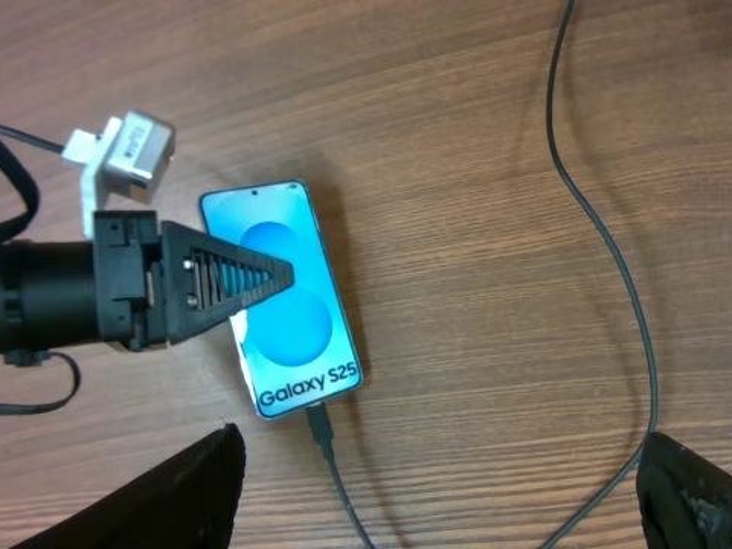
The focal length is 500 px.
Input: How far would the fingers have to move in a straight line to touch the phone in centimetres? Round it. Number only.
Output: 24
